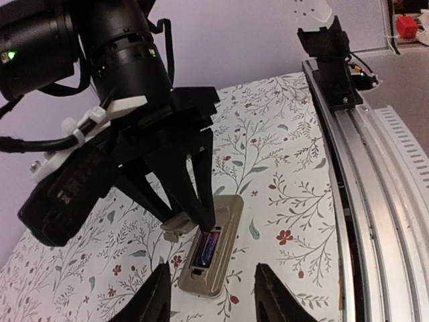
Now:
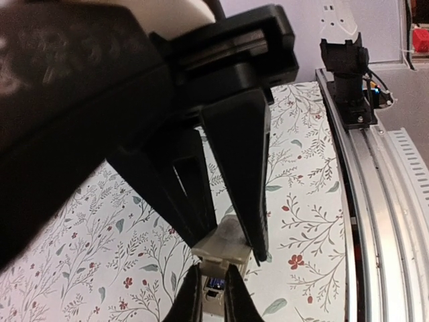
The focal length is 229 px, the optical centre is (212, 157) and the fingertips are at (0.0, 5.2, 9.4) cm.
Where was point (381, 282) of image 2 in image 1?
[377, 254]
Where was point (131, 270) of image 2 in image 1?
[120, 258]
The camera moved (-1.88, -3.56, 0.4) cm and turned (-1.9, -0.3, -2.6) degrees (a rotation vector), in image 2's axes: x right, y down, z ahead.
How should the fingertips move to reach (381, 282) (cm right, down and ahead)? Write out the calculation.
Same point in image 1: (377, 254)
Lens distortion: too large to triangulate
Estimated depth ≈ 17.0 cm
Right of the camera ≈ 17.8 cm
Down from the camera ≈ 13.1 cm
From the fingertips = (right, down, depth) − fingertips = (17.8, 13.1, 17.0) − (0.0, 5.2, 9.4) = (17.8, 7.9, 7.6) cm
Would the fingertips close on that exact spot? no
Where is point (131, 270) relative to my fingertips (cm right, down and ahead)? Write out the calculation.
Same point in image 1: (120, 258)
Lens distortion: too large to triangulate
Estimated depth ≈ 29.2 cm
Right of the camera ≈ -11.9 cm
Down from the camera ≈ 16.4 cm
From the fingertips = (right, down, depth) − fingertips = (-11.9, 16.4, 29.2) − (0.0, 5.2, 9.4) = (-11.9, 11.2, 19.8) cm
Would the fingertips close on that exact spot? no
